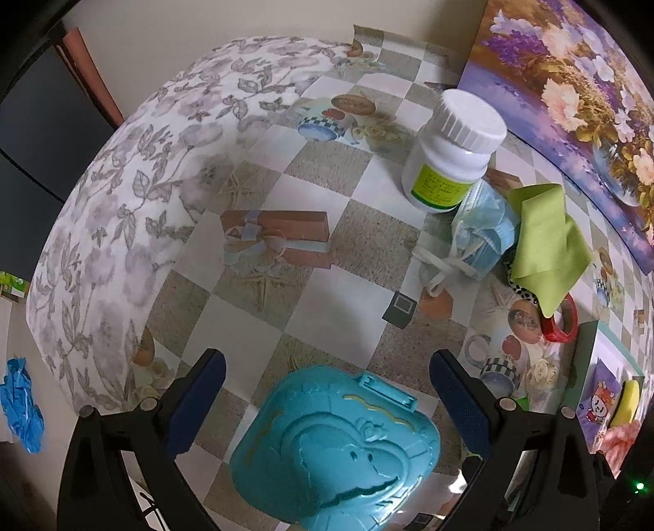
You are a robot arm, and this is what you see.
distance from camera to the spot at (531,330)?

~174 millimetres

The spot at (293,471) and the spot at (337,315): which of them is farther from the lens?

the spot at (337,315)

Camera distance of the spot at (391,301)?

~183 millimetres

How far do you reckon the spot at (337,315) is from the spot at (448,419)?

~125 millimetres

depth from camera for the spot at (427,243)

~195 millimetres

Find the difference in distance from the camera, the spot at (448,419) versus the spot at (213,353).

~61 millimetres

